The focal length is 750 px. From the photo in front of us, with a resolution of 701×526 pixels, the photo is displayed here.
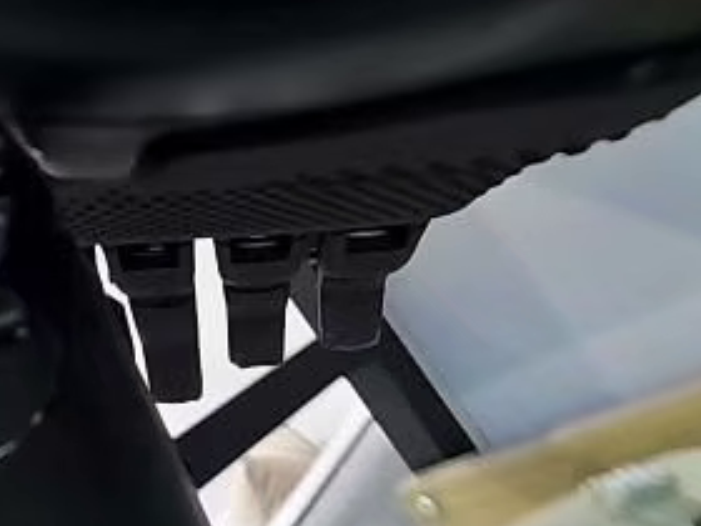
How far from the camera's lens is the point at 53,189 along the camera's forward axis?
0.06 meters

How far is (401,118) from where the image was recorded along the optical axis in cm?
6.1

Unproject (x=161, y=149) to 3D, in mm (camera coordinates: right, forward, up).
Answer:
(-14, 59, 9)

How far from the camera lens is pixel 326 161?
6.4cm

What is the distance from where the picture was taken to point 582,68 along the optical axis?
59 mm

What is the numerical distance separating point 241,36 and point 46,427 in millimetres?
30

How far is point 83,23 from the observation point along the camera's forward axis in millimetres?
50

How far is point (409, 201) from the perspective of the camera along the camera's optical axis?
3.09 inches

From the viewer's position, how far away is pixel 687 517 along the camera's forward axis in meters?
0.23

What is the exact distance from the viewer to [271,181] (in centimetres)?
6.8

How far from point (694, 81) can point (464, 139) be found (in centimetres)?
1.5

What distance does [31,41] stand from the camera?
4.9cm

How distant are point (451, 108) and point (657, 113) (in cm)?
1.5

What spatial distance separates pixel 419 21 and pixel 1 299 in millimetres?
33

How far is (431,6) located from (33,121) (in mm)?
28

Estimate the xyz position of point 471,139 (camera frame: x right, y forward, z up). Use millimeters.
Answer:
(8, 63, 9)

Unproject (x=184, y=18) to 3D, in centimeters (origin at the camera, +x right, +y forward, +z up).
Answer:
(-1.1, 5.1, 1.5)
